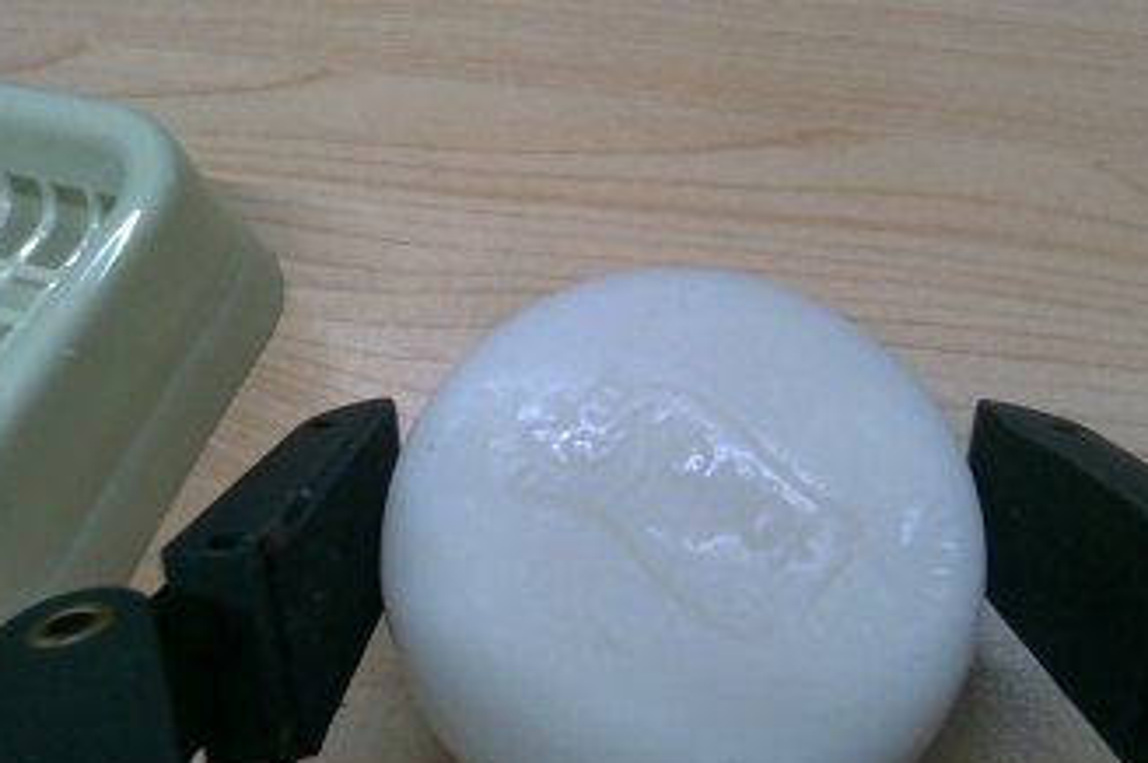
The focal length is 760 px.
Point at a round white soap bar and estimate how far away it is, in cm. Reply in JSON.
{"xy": [684, 554], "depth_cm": 7.3}
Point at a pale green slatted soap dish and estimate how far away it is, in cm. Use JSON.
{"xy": [82, 288], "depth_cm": 10.2}
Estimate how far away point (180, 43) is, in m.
0.178
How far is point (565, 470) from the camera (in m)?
0.076
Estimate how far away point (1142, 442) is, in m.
0.117
